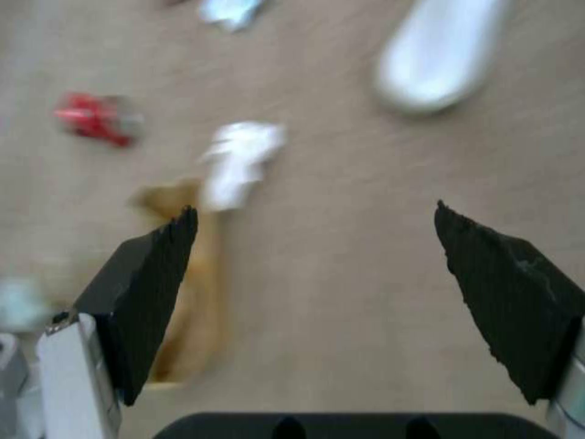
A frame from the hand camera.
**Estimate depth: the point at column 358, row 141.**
380 millimetres

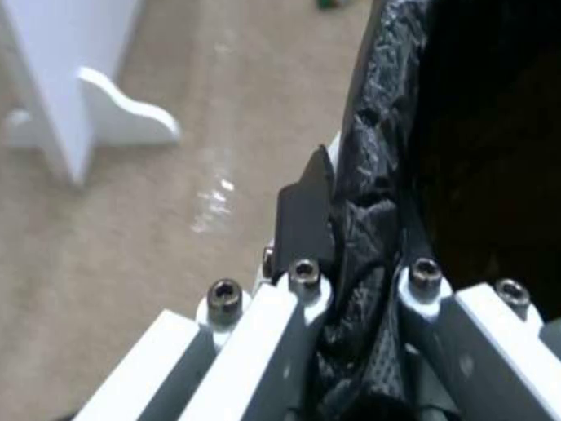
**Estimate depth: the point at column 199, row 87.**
792 millimetres

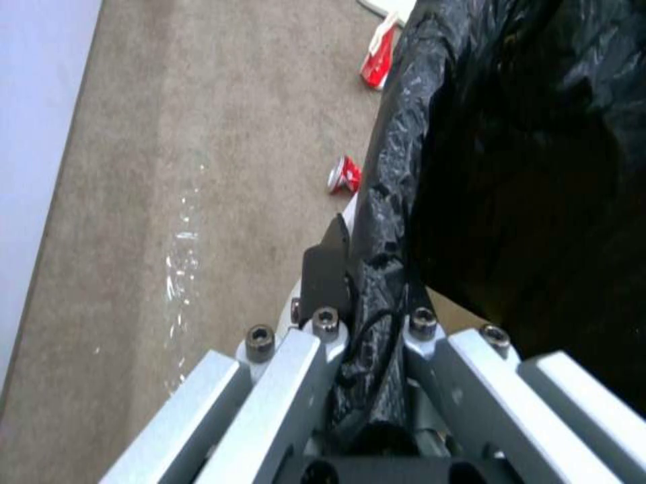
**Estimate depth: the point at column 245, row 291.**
506 millimetres

